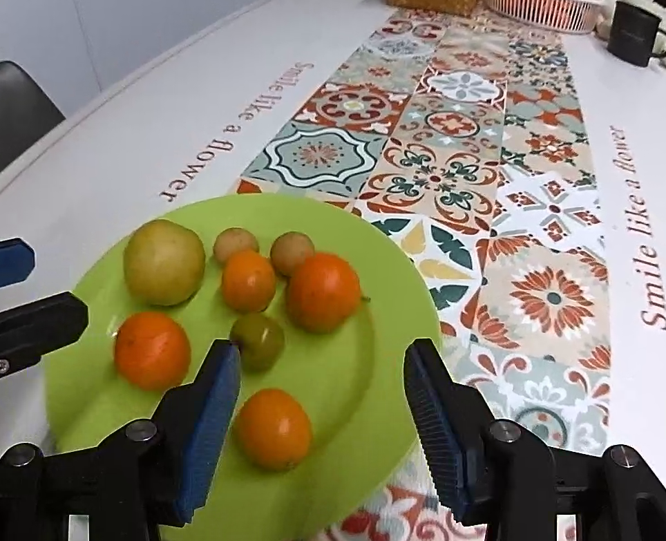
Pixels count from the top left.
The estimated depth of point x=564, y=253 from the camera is 0.264 m.
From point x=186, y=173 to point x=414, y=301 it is 0.224 m.
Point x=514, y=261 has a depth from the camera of 0.262 m.
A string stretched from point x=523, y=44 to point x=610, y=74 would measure 0.141 m.
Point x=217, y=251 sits 0.245 m from the camera.
